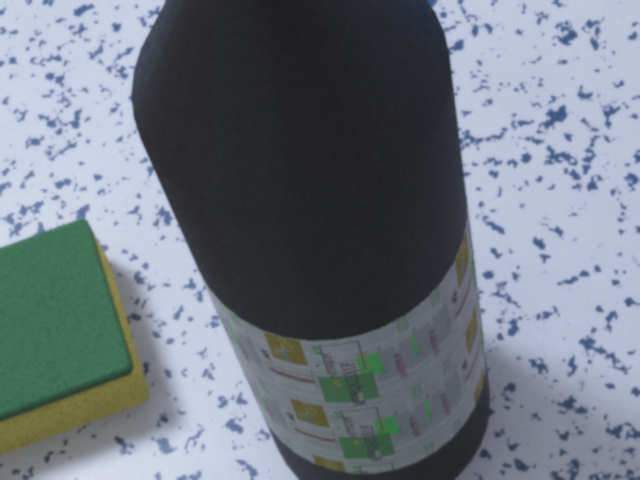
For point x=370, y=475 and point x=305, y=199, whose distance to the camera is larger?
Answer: point x=370, y=475
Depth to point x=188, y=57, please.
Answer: 16.2 inches
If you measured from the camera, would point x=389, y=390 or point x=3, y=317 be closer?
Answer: point x=389, y=390
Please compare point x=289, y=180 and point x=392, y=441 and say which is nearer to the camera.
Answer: point x=289, y=180
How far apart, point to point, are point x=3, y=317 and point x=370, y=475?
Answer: 6.5 inches
